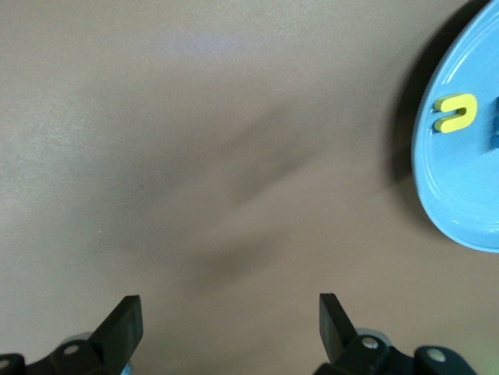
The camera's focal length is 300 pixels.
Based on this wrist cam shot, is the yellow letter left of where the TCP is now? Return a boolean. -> False
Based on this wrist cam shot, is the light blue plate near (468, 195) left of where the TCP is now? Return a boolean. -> False
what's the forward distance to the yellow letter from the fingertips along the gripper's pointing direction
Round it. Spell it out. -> Two inches
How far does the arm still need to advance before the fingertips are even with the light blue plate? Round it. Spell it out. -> Three inches
